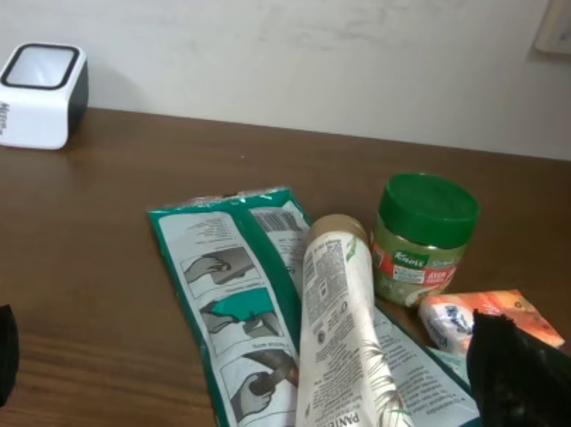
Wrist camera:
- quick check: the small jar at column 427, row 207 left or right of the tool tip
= right
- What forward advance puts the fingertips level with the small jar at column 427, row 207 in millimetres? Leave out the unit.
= 204
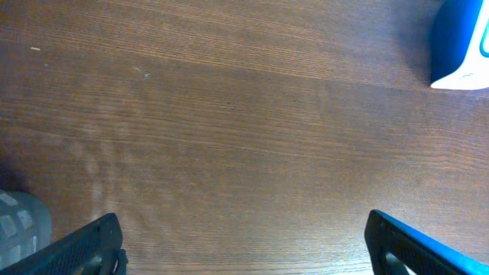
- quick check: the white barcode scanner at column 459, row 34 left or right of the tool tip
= right
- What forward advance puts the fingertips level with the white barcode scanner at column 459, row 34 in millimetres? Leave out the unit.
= 255
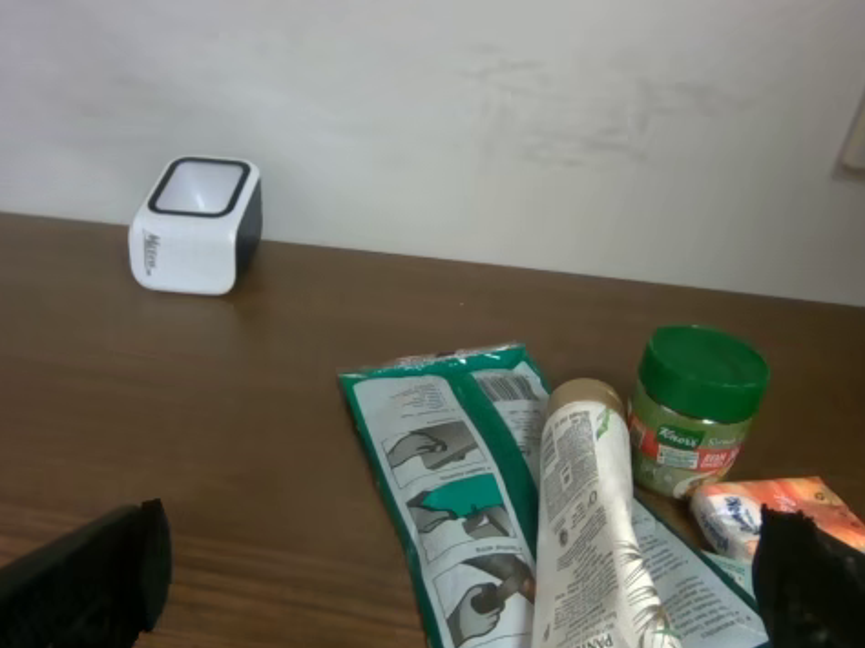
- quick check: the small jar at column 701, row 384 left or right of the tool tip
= right
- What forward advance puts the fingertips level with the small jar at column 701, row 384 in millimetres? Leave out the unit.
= 194
